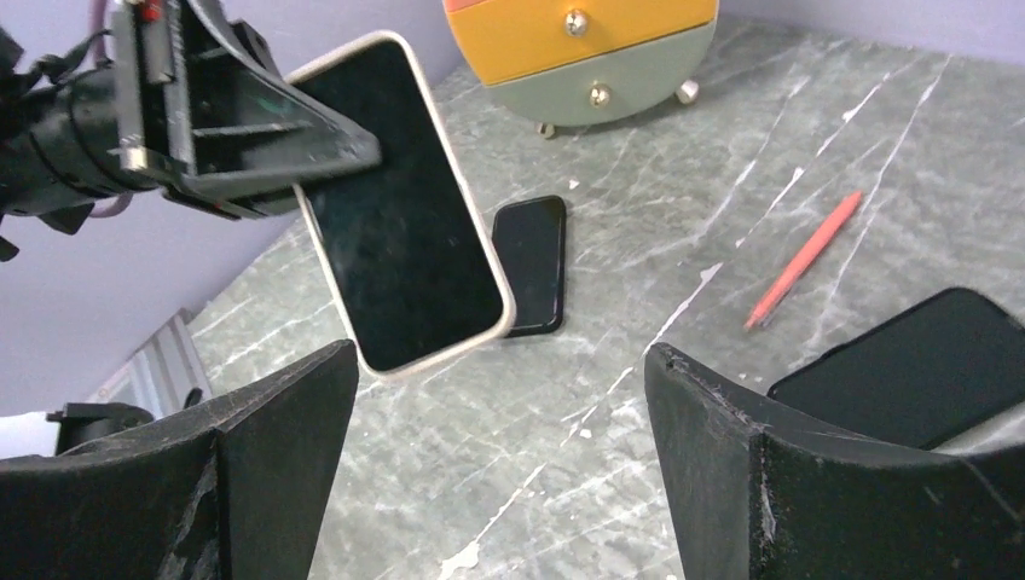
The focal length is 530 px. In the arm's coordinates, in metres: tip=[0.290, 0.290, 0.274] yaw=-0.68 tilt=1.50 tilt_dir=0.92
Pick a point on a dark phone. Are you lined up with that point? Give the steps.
Dark phone: at (924, 377)
Going straight down, the gripper lands at: (667, 530)
Error right in the picture ≈ 0.172 m
Error up in the picture ≈ 0.072 m
Picture right, in the arm's axes = (cos(yaw), sin(yaw)) = (cos(-0.68), sin(-0.68)) = (0.778, -0.629)
Picture up, in the arm's axes = (-sin(yaw), cos(yaw)) = (0.629, 0.778)
Move = error right × picture right + error up × picture up = 0.172 × (0.778, -0.629) + 0.072 × (0.629, 0.778) = (0.179, -0.052) m
Goal = tip + move = (0.290, 0.290) + (0.179, -0.052) = (0.469, 0.238) m
Distance to move = √(0.179² + (-0.052)²) = 0.186 m
Lined up (within 0.02 m)? 0.186 ≥ 0.02, so no
